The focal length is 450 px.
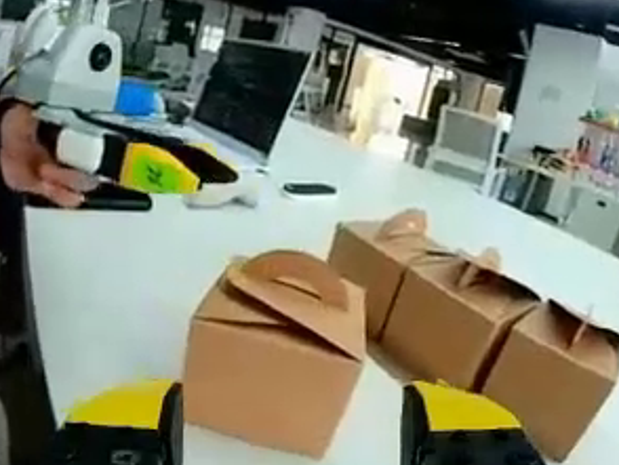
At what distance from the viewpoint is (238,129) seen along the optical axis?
0.91 metres

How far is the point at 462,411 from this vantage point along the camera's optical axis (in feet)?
0.30

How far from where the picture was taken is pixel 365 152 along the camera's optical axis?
1.46 meters

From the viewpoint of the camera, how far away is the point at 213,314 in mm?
224

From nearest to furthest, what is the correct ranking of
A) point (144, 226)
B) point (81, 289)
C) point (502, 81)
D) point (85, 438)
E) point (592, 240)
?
point (85, 438), point (81, 289), point (144, 226), point (592, 240), point (502, 81)

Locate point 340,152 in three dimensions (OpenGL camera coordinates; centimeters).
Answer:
(9.4, 24.4, -133.8)

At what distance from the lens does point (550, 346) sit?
283 mm

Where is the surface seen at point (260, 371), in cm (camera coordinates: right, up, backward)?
(-2.6, -7.5, -22.9)

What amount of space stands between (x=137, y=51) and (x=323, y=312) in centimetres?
596.7

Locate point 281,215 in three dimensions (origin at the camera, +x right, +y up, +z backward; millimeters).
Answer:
(-43, 25, -668)

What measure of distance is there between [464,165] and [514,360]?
278.4 cm

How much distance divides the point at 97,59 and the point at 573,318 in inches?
16.42

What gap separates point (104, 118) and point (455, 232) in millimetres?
675

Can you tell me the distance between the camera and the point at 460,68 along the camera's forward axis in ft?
17.04

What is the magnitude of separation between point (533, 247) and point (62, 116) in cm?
87.0

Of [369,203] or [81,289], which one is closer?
[81,289]

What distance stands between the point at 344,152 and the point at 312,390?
3.886ft

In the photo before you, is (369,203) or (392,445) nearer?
(392,445)

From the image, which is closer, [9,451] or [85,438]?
[85,438]

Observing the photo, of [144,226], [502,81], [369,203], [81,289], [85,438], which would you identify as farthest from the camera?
[502,81]

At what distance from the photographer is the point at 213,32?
204.59 inches

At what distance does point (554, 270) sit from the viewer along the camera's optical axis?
0.72m

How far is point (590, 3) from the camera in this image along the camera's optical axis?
3616 millimetres
